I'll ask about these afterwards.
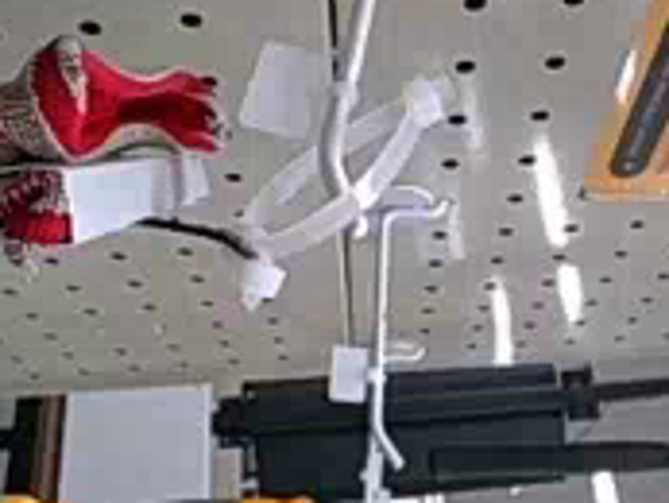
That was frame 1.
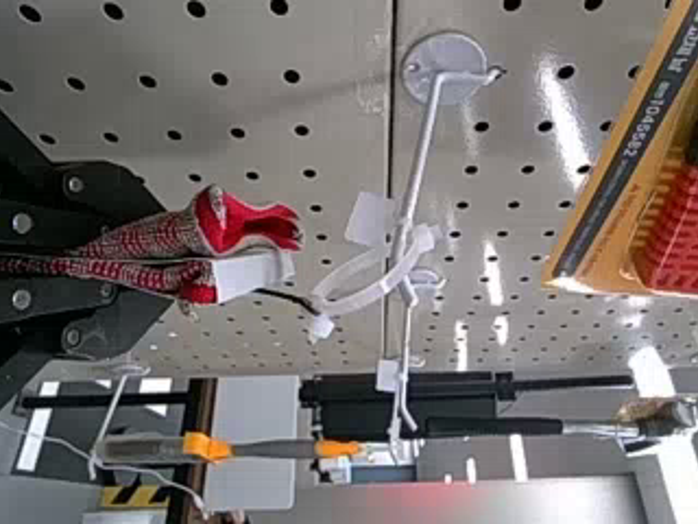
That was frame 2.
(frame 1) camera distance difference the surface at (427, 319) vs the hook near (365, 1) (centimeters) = 29.6
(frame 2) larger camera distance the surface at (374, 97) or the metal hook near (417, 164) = surface at (374, 97)
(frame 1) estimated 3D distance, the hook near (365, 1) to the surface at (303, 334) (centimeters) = 31.7
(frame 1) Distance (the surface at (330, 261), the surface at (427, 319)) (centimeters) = 9.5
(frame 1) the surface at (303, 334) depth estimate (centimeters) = 46.4
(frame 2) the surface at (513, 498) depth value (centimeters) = 172.8
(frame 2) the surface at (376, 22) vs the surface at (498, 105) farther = surface at (498, 105)
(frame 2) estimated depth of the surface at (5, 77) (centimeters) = 19.3
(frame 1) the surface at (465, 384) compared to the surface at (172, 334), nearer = surface at (172, 334)
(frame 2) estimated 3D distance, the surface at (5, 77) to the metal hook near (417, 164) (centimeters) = 16.8
